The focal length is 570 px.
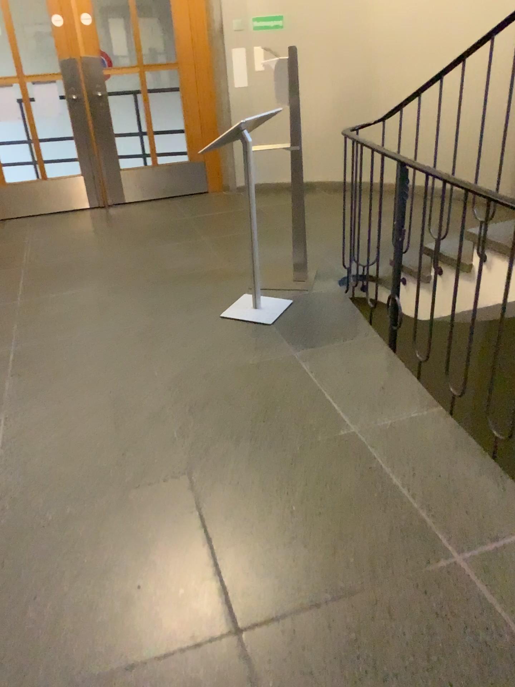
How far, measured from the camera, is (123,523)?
6.24ft

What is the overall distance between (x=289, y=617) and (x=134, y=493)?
0.73 m

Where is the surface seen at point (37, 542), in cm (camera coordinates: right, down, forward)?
(-71, 67, 185)

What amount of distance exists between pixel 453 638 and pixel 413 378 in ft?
4.09

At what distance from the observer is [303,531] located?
183 cm

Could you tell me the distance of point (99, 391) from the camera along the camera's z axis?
2641 mm

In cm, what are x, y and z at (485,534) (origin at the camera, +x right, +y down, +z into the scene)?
(72, 62, 178)

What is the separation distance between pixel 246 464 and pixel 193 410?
0.44 m

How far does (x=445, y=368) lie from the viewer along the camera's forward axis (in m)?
2.39

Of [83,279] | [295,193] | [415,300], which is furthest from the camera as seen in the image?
[83,279]

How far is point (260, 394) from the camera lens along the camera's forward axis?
2.55 m

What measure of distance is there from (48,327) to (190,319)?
83 centimetres

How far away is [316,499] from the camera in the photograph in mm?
1954

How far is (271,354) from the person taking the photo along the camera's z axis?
2857mm

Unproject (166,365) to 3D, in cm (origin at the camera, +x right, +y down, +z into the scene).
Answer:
(-45, 14, 283)

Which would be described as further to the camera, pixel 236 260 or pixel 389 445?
pixel 236 260

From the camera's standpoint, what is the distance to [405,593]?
161cm

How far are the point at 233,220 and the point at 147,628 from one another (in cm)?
380

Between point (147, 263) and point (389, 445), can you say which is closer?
point (389, 445)

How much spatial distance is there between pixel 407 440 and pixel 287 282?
1.64 meters

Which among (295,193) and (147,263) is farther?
(147,263)

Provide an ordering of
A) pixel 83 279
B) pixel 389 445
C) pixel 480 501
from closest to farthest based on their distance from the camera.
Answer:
pixel 480 501, pixel 389 445, pixel 83 279

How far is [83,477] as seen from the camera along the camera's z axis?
6.94 ft
